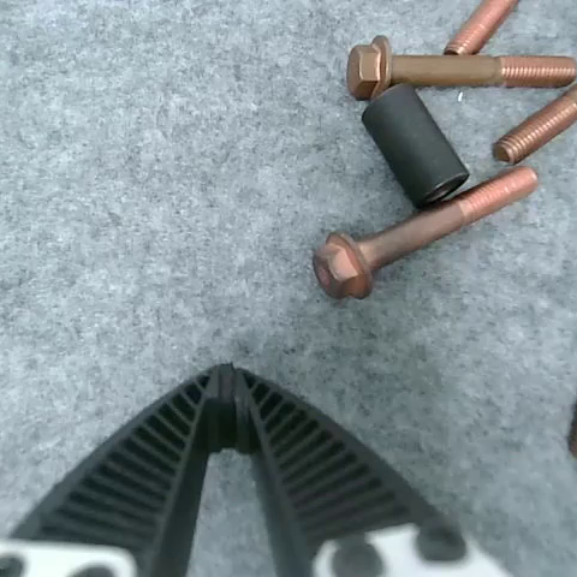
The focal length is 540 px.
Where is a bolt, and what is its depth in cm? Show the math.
Location: (424, 221)
Edge pixels: (317, 277), (501, 209)
Size in pixels = sqrt((501 - 317)**2 + (277 - 209)**2) = 196 px
Physical size ~ 6.1 cm
Distance from the camera = focal length * physical size / size in pixels = 540 * 6.1 / 196 = 16.8 cm
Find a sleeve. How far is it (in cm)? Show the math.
Location: (415, 144)
Edge pixels: (380, 96), (445, 197)
Size in pixels = sqrt((445 - 380)**2 + (197 - 96)**2) = 120 px
Physical size ~ 3.6 cm
Distance from the camera = focal length * physical size / size in pixels = 540 * 3.6 / 120 = 16.2 cm
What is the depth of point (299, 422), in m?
0.109
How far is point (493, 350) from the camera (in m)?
0.158
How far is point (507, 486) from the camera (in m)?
0.148
